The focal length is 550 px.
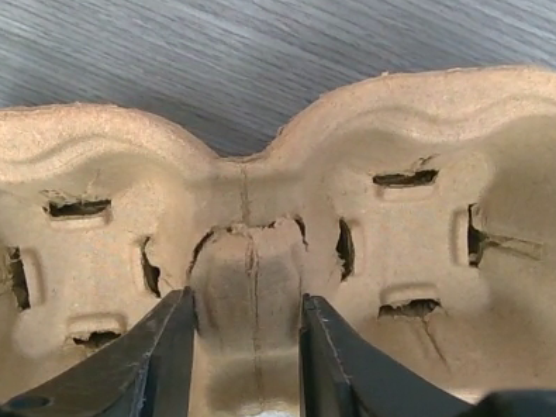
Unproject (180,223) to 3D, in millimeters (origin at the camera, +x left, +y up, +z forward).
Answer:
(27, -4, 151)

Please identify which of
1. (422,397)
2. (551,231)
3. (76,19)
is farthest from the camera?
(76,19)

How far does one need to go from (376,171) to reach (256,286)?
5.5 cm

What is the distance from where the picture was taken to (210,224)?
139mm

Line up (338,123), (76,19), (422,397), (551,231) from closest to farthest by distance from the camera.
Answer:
(422,397)
(338,123)
(551,231)
(76,19)

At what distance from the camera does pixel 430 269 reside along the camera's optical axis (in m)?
0.18

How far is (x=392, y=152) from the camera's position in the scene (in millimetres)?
154

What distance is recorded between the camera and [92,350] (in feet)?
0.58

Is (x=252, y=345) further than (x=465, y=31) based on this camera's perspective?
No

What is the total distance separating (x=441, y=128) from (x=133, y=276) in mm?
104

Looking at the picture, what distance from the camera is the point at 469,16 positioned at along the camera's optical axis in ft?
0.68

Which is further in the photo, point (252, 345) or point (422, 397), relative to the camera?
point (252, 345)

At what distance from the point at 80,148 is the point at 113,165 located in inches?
0.51

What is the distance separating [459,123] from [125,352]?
0.10 meters

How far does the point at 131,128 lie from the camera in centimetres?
13.1

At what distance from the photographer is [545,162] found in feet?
0.52

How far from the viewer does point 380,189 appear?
17.3cm

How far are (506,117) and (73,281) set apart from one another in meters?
0.14

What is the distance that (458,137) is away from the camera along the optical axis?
0.14 meters

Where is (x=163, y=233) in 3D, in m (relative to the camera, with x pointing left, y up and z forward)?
(0.035, -0.008, 0.169)

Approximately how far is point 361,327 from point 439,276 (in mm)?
31

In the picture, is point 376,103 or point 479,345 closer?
point 376,103

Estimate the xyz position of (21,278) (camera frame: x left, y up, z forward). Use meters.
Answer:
(0.084, -0.023, 0.175)
